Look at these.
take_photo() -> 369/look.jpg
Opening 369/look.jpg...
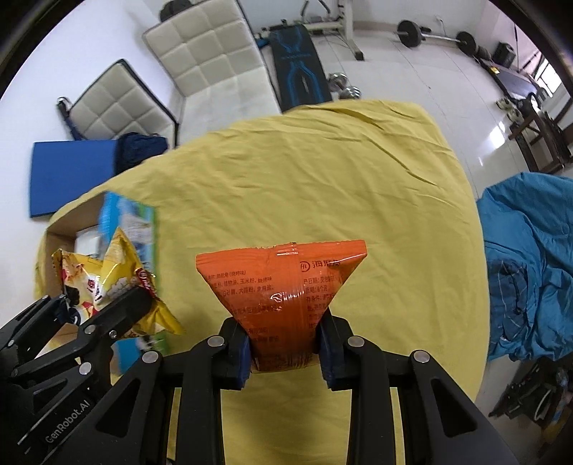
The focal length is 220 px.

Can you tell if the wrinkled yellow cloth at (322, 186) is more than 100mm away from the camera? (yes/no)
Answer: Yes
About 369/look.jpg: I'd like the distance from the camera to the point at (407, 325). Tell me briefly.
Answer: 229mm, roughly.
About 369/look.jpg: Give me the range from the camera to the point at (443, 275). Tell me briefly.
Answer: Around 226mm.
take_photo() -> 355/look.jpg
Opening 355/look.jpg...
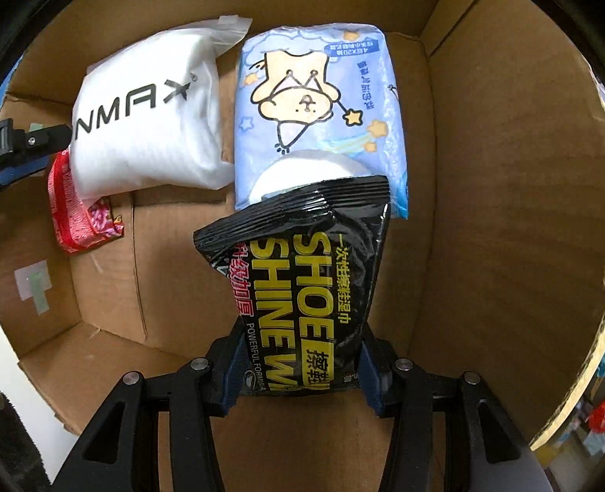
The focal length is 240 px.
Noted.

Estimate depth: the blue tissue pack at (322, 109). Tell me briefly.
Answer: 82mm, roughly.
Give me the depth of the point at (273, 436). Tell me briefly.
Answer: Maybe 101mm.
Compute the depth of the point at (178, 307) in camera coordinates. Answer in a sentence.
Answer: I'd estimate 145mm.
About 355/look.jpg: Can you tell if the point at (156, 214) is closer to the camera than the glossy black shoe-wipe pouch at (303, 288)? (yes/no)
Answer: No
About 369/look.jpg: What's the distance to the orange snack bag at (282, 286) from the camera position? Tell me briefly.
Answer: 86mm from the camera.
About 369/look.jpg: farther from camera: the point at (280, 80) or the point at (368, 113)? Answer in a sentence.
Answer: The point at (280, 80) is deeper.
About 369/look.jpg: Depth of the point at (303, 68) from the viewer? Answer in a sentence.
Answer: Its depth is about 995mm.
